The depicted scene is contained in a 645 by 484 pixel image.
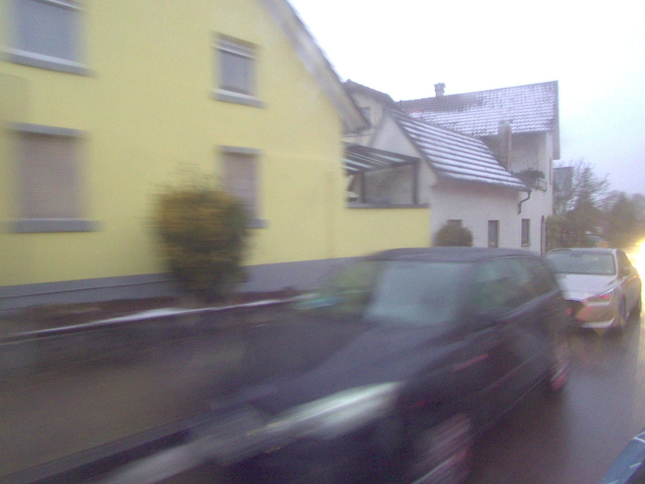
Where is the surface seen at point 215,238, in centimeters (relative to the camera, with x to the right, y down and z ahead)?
(-181, -5, 682)

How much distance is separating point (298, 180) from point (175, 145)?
303 centimetres

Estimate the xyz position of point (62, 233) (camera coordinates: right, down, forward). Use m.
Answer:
(-4.48, -0.15, 6.96)

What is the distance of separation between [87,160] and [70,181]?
0.46 metres

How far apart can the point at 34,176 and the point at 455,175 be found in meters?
10.3

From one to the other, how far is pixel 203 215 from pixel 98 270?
2346 mm

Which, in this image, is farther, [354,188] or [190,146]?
[354,188]

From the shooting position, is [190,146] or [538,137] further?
[538,137]

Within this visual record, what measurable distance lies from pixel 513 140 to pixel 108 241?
51.7ft

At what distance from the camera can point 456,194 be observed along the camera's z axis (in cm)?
1298

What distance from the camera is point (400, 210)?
11542mm

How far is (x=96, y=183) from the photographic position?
7.26m

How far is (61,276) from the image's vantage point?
22.8 feet

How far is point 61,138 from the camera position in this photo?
22.4 feet

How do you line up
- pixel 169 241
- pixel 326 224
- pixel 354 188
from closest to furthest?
pixel 169 241 → pixel 326 224 → pixel 354 188

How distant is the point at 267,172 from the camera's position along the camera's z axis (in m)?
9.37

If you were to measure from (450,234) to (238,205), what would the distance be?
6.85 metres

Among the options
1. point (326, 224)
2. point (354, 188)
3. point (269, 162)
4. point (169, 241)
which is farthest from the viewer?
point (354, 188)

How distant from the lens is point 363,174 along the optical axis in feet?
46.6

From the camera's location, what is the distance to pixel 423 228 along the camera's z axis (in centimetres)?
1191

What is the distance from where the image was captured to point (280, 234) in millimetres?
9638

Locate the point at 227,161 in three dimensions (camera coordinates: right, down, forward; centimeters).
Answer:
(-205, -167, 875)

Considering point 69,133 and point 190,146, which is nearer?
point 69,133
